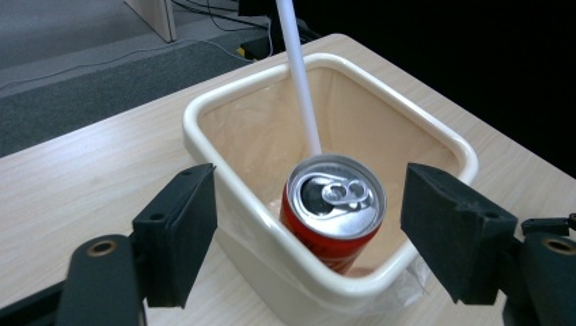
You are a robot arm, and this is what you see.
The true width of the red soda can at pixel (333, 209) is 53 mm.
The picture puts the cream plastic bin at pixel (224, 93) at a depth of 201 mm.
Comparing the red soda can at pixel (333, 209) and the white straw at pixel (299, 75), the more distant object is the white straw.
